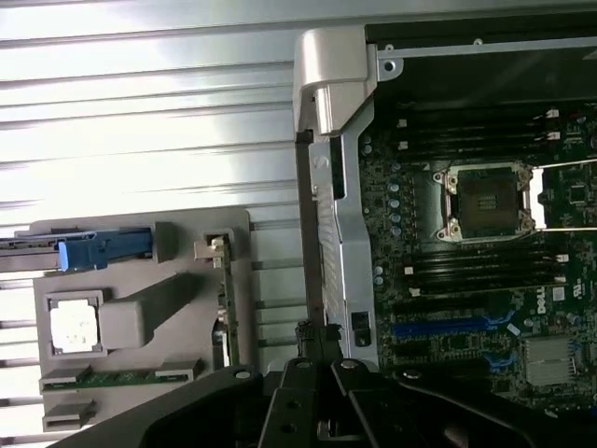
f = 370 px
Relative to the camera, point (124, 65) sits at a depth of 0.36 m.
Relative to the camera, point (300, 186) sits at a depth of 0.35 m.
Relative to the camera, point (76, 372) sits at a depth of 0.35 m.
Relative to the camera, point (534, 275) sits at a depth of 0.35 m.
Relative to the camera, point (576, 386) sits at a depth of 0.36 m.
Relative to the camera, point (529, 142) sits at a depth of 0.35 m.
